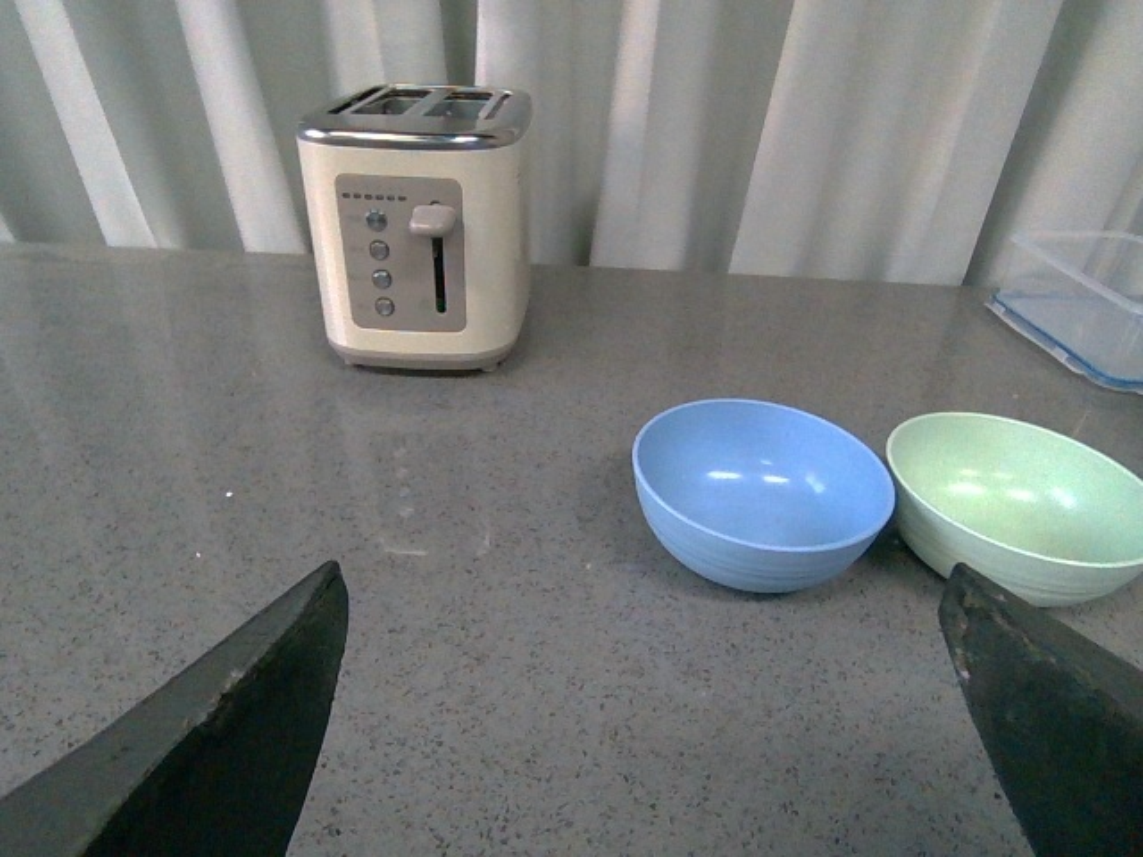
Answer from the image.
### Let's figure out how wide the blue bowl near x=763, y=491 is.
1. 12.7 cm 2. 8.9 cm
1

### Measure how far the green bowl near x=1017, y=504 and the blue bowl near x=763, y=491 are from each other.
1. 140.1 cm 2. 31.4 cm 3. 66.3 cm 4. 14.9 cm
4

